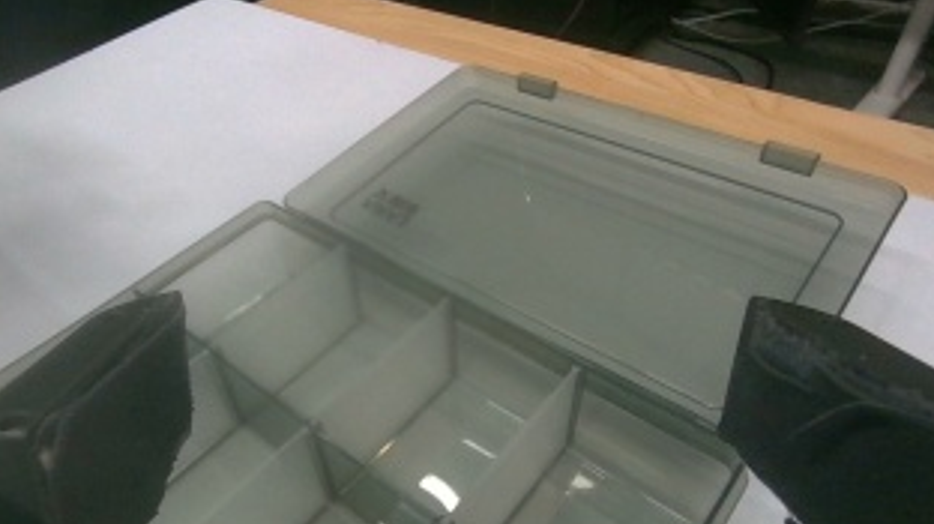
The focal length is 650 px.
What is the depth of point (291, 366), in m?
0.25
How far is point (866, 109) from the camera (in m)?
1.36
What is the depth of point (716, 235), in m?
0.27
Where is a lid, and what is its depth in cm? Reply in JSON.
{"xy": [597, 217], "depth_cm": 28.3}
